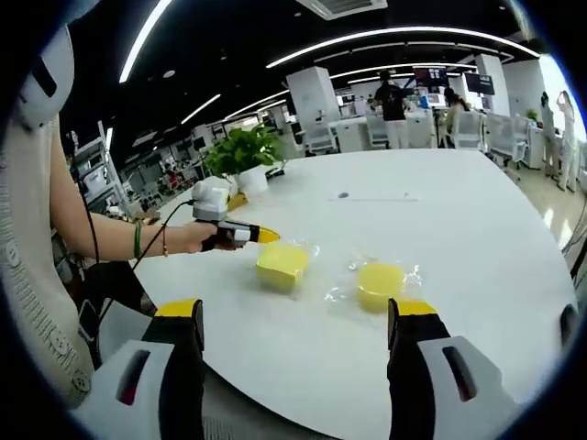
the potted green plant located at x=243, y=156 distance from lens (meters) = 0.736
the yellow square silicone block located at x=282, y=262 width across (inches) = 3.9
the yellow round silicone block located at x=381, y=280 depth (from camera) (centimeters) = 26.3
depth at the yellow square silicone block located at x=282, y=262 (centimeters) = 36.8
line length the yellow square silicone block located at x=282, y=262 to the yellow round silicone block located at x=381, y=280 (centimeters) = 18.8
